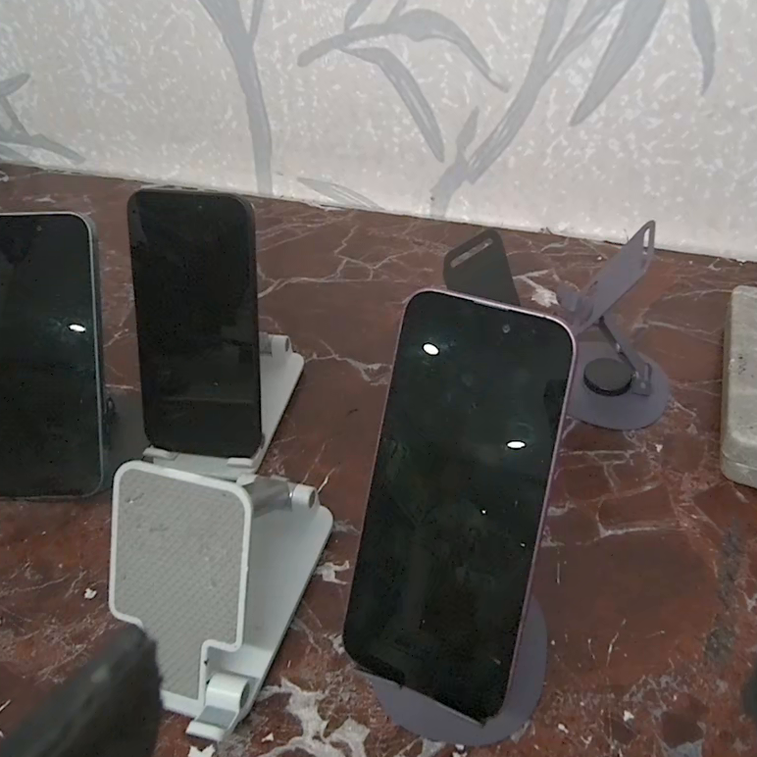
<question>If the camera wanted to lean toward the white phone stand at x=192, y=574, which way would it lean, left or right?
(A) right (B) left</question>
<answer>(B)</answer>
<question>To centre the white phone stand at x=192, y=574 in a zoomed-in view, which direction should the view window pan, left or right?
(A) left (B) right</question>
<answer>(A)</answer>
